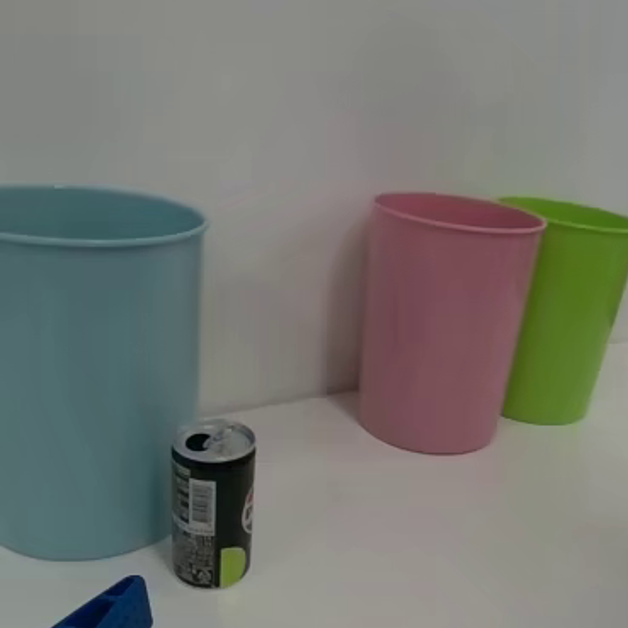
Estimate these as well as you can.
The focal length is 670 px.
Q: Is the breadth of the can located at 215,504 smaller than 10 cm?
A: Yep.
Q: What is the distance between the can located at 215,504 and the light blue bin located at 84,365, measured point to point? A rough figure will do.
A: Approximately 11 cm.
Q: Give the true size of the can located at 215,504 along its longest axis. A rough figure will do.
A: Approximately 11 cm.
